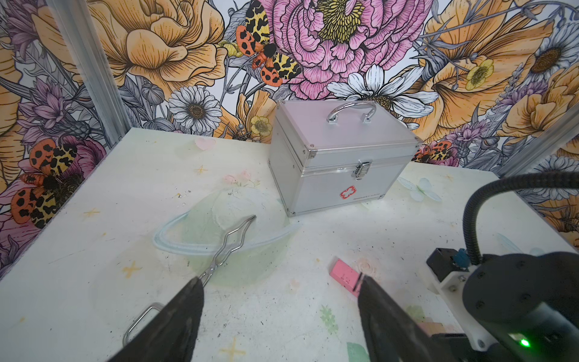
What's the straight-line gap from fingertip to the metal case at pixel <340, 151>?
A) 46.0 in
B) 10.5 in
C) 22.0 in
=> B
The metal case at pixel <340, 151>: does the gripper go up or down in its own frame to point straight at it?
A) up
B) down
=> B
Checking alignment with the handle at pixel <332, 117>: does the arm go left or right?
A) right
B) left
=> A
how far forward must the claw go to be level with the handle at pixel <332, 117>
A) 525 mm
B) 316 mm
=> B
